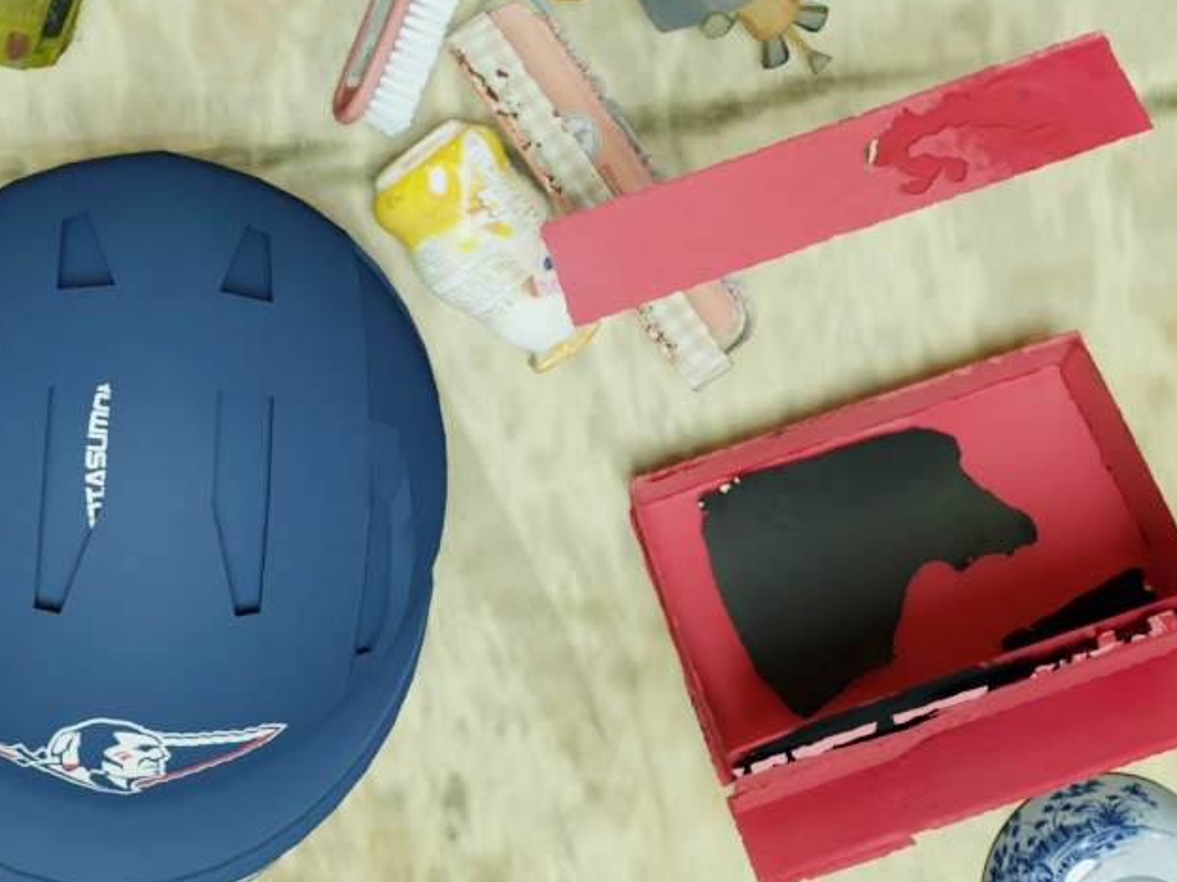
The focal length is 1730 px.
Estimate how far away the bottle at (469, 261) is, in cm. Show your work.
Endpoints: (412, 145), (572, 354)
True size ≈ 11.0 cm
Size in the image = √((572 − 412)² + (354 − 145)²) = 263 px
Distance from the camera = focal length × true size ÷ size in the image = 1730 × 11.0 ÷ 263 = 72.4 cm
